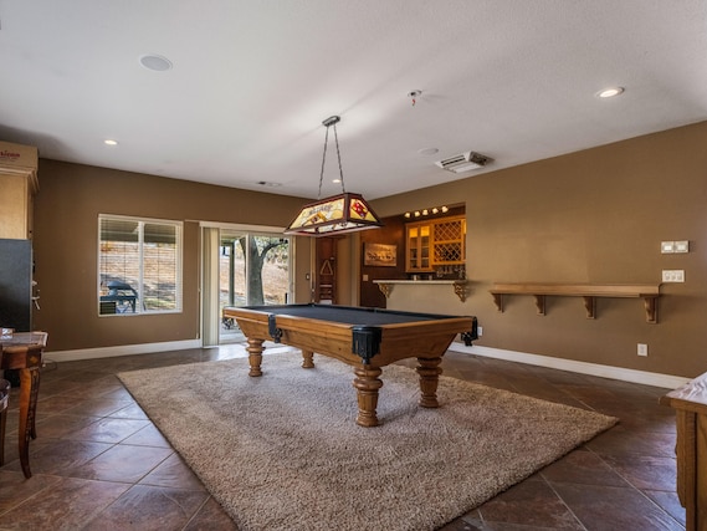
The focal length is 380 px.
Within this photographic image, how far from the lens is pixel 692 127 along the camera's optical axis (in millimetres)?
3825

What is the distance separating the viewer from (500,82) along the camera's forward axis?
3085 mm

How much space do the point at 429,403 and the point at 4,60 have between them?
415 centimetres

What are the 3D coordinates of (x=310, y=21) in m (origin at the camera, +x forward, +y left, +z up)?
(2.36, 0.27, 1.50)

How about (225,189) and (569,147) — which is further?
(225,189)

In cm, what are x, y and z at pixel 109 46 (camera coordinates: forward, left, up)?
(264, 166, 149)

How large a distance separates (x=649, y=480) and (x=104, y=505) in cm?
284

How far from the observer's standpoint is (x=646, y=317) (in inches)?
161

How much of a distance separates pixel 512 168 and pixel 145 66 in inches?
178

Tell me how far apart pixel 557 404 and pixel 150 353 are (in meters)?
5.29

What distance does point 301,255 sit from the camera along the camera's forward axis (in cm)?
751

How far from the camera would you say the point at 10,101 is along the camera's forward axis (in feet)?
11.4

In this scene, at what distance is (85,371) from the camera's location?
4.59 m

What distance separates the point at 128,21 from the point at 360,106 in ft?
6.04

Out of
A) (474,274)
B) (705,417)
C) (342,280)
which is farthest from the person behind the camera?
(342,280)

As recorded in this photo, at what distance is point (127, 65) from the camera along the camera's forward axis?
9.44 ft

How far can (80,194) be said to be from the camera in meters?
5.36

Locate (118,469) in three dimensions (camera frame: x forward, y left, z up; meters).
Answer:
(2.24, 1.36, -1.18)

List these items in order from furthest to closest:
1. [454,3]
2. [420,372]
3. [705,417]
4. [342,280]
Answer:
[342,280] > [420,372] > [454,3] > [705,417]

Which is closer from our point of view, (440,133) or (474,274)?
(440,133)

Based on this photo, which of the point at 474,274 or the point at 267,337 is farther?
the point at 474,274

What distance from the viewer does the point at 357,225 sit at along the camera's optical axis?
389 centimetres

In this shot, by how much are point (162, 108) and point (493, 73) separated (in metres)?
2.95
